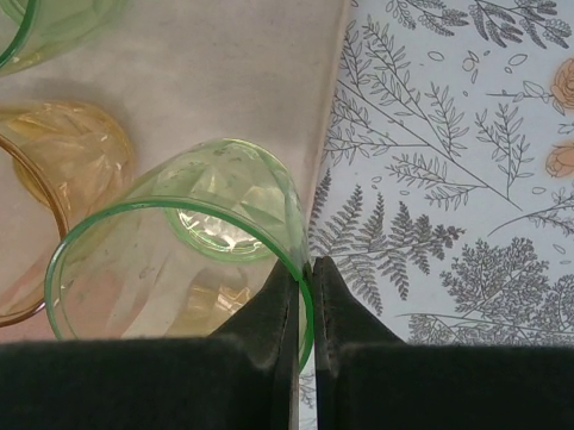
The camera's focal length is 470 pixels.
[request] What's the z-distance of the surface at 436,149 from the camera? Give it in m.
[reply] approx. 0.238 meters
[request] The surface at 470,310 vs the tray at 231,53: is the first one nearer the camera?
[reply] no
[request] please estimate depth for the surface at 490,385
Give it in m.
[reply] approx. 0.033 meters
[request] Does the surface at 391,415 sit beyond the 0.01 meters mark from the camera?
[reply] yes
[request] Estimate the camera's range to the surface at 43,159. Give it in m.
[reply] approx. 0.166 meters
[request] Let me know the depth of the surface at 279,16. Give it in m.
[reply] approx. 0.217 meters
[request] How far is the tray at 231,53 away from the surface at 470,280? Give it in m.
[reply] approx. 0.181 meters
